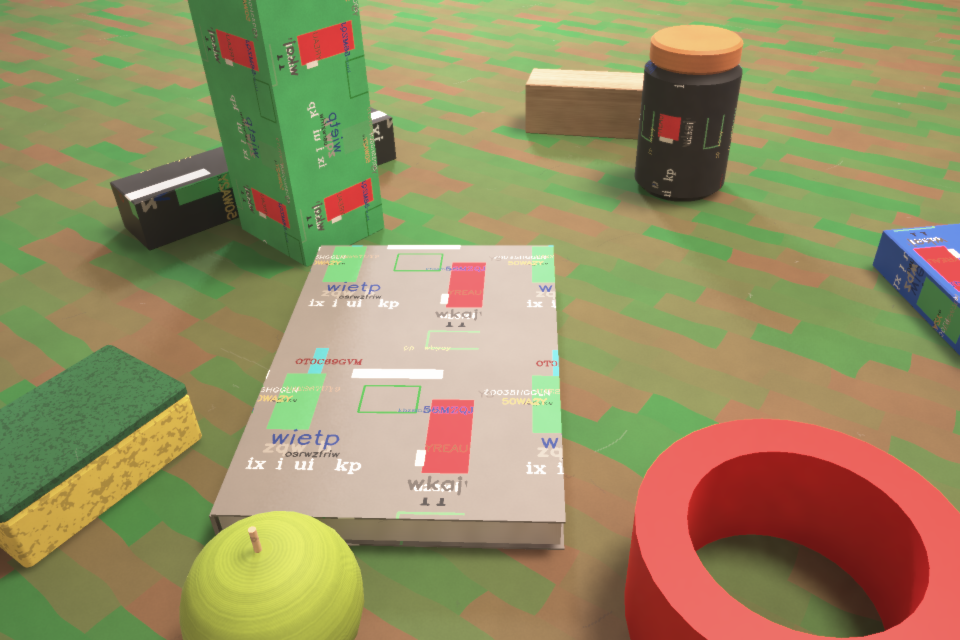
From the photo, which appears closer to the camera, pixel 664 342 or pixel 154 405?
pixel 154 405

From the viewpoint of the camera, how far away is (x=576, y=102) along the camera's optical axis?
24.88 inches

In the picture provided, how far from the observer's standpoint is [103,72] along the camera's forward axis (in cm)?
81.5

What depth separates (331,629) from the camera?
25.3 cm

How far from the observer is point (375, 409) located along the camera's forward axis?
0.365m

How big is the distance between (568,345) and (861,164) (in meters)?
0.316

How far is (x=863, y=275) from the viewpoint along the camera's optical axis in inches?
18.60

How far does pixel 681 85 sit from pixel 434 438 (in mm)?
292

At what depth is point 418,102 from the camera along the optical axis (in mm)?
720

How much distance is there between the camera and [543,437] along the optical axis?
0.347 metres

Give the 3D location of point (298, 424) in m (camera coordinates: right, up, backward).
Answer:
(-0.082, -0.047, -0.359)

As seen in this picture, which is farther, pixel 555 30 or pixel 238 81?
pixel 555 30

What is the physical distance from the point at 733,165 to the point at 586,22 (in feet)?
1.264

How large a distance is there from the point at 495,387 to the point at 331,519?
100 millimetres

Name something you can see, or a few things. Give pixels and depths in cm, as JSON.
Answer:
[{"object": "block", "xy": [583, 103], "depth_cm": 63.1}, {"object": "jar", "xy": [688, 111], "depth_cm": 50.9}]

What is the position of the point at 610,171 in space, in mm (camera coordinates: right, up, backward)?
(98, 112, -595)

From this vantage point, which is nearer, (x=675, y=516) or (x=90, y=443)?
(x=675, y=516)

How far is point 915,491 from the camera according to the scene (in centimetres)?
27.8
